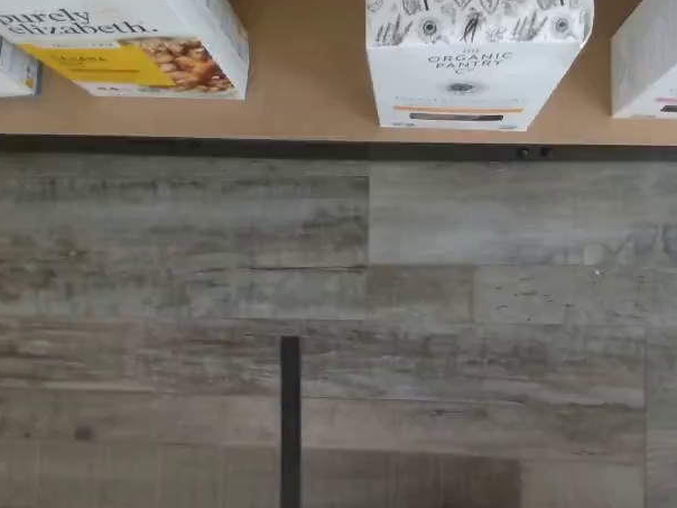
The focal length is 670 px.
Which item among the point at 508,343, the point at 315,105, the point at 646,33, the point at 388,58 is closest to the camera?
the point at 388,58

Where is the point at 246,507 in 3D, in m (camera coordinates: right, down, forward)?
(-0.085, 0.233, 0.622)

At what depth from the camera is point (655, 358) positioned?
591 mm

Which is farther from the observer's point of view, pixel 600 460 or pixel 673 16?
pixel 600 460

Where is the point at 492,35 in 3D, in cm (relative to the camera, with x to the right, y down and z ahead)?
(8.4, -11.9, 37.3)

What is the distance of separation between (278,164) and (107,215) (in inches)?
6.77

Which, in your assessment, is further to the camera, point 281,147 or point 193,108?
point 281,147

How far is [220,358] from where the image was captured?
24.98 inches

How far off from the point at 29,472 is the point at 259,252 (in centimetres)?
30.1

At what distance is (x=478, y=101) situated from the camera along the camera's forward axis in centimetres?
47.1

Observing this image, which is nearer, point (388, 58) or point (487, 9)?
point (487, 9)

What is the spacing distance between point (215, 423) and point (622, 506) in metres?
0.371

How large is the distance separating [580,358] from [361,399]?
0.655 feet

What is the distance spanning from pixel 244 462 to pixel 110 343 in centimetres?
17.0

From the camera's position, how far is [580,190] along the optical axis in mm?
611

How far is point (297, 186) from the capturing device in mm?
640

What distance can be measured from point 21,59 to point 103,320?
239 millimetres

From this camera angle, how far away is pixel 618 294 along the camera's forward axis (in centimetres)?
59.9

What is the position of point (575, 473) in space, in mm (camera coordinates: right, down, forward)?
(209, 194, 591)

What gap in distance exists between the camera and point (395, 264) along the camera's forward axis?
0.624 m

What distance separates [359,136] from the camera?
564mm

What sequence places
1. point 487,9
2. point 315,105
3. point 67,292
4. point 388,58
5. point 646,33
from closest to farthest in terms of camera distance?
1. point 487,9
2. point 388,58
3. point 646,33
4. point 315,105
5. point 67,292

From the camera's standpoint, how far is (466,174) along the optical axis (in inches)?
24.57
